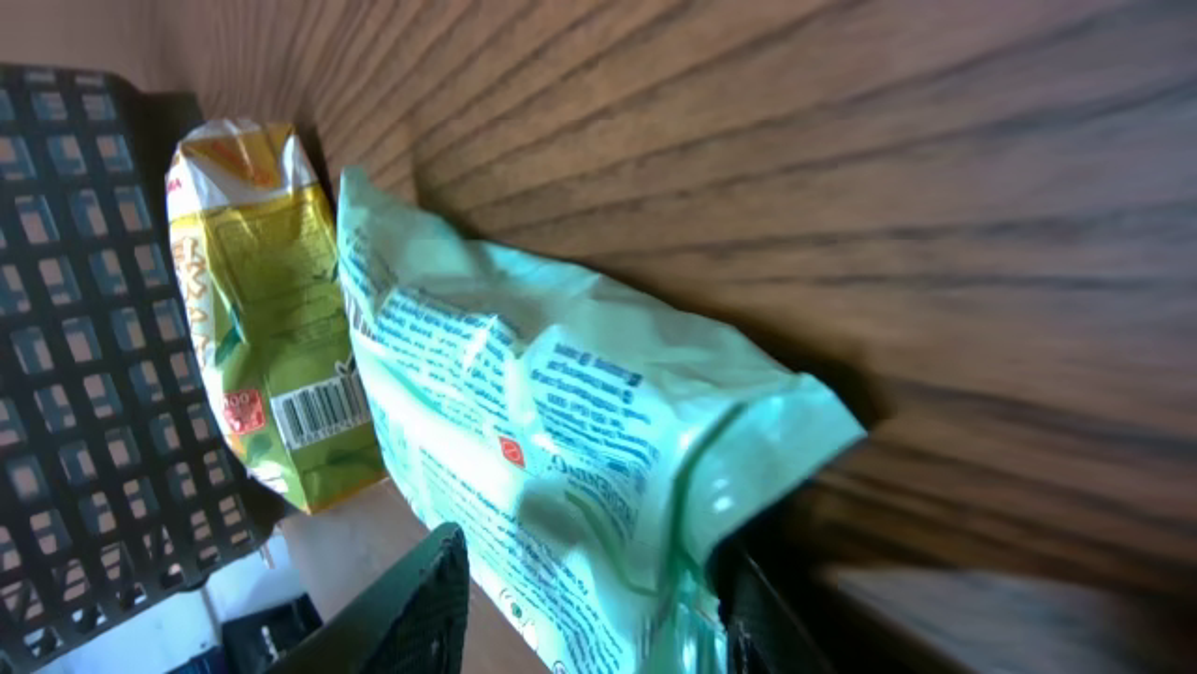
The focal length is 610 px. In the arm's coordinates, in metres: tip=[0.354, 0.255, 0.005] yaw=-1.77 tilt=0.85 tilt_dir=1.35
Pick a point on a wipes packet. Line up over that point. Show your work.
Wipes packet: pixel (595, 427)
Spot straight below the gripper: (591, 557)
Gap right in the picture ≈ -0.002 m
Gap up in the picture ≈ 0.022 m
Picture right, in the arm's axes = (cos(yaw), sin(yaw)) = (cos(-1.77), sin(-1.77)) = (-0.198, -0.980)
Picture up, in the arm's axes = (-sin(yaw), cos(yaw)) = (0.980, -0.198)
Move = gap right * picture right + gap up * picture up = -0.002 * (-0.198, -0.980) + 0.022 * (0.980, -0.198) = (0.022, -0.002) m
Goal = tip + move = (0.354, 0.255) + (0.022, -0.002) = (0.376, 0.253) m
Length of the move = sqrt(0.022^2 + (-0.002)^2) = 0.022 m
Lined up to begin with (within 0.02 m)? 0.022 >= 0.02, so no
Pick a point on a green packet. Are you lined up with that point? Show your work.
Green packet: pixel (247, 206)
Spot straight below the gripper: (591, 557)
Gap right in the picture ≈ -0.171 m
Gap up in the picture ≈ 0.029 m
Picture right, in the arm's axes = (cos(yaw), sin(yaw)) = (cos(-1.77), sin(-1.77)) = (-0.198, -0.980)
Picture up, in the arm's axes = (-sin(yaw), cos(yaw)) = (0.980, -0.198)
Move = gap right * picture right + gap up * picture up = -0.171 * (-0.198, -0.980) + 0.029 * (0.980, -0.198) = (0.062, 0.162) m
Goal = tip + move = (0.354, 0.255) + (0.062, 0.162) = (0.416, 0.417) m
Length of the move = sqrt(0.062^2 + 0.162^2) = 0.173 m
Lined up (within 0.02 m)? 0.173 >= 0.02, so no
